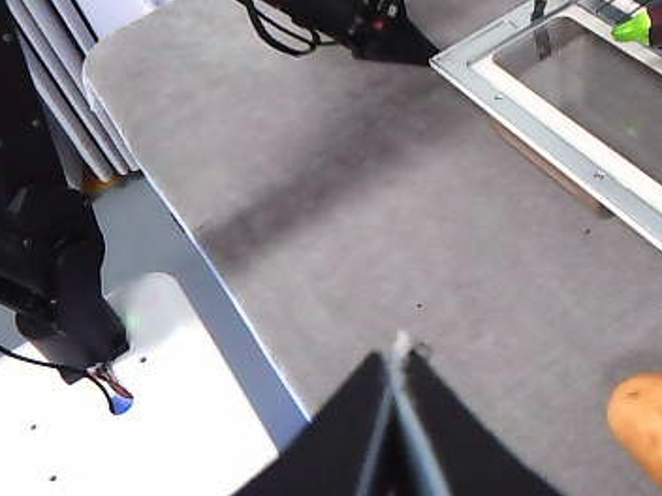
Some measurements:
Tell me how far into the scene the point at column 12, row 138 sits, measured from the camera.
Approx. 0.546 m
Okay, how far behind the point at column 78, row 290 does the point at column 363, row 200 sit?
Approx. 0.112 m
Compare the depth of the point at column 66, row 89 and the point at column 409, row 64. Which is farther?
The point at column 66, row 89
